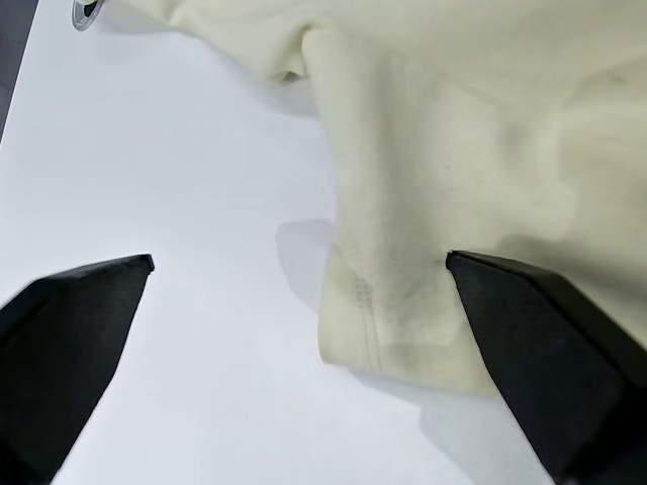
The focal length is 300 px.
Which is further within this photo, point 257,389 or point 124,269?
point 257,389

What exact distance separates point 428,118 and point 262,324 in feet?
0.364

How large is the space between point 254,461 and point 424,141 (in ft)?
0.489

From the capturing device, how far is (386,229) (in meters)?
0.101

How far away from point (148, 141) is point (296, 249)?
0.151 metres

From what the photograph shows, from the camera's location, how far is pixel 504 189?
0.304ft

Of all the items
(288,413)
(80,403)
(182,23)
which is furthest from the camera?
(182,23)

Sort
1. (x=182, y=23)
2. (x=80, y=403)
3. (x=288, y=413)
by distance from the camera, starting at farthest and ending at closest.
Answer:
(x=182, y=23) > (x=288, y=413) > (x=80, y=403)

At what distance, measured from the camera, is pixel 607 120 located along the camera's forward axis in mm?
80

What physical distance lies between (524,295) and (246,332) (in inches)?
4.76

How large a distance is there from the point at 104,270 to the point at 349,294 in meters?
0.072

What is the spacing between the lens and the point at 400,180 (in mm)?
101

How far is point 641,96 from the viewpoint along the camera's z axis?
0.297ft

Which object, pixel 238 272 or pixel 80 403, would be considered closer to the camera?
pixel 80 403

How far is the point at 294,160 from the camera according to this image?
14.8cm

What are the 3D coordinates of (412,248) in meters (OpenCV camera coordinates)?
(0.030, -0.003, 0.100)

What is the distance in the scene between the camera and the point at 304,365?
0.433 ft

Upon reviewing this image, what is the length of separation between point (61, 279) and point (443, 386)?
0.353ft

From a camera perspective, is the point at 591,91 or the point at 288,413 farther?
the point at 288,413

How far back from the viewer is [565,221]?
8.4cm

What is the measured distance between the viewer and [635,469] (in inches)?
1.72

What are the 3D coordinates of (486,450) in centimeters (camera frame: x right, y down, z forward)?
(5.3, 6.3, 10.0)

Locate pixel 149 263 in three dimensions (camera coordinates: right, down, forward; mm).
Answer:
(-57, 2, 100)
